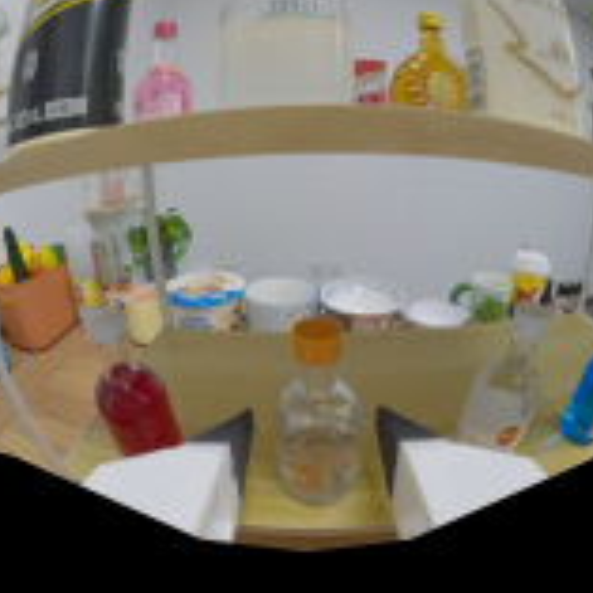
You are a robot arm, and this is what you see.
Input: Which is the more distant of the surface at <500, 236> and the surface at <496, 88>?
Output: the surface at <500, 236>
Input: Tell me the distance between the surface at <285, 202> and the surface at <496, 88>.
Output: 187.1cm
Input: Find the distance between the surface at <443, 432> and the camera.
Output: 18.1cm
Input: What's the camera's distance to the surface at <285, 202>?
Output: 188.2cm
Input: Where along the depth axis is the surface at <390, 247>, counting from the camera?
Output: 195.8cm
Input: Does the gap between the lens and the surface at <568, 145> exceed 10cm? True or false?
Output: false
